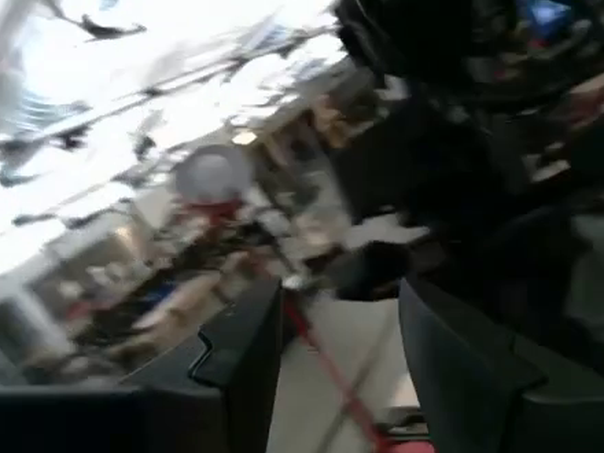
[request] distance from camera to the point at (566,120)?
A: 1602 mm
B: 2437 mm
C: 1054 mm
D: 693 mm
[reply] A
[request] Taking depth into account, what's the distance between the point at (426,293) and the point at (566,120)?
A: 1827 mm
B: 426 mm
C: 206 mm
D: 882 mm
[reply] A
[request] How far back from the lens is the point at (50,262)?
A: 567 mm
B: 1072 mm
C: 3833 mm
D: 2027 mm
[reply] C
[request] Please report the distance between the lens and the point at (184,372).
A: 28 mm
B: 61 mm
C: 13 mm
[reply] B
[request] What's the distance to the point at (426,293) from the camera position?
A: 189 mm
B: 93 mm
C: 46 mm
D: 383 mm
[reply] B
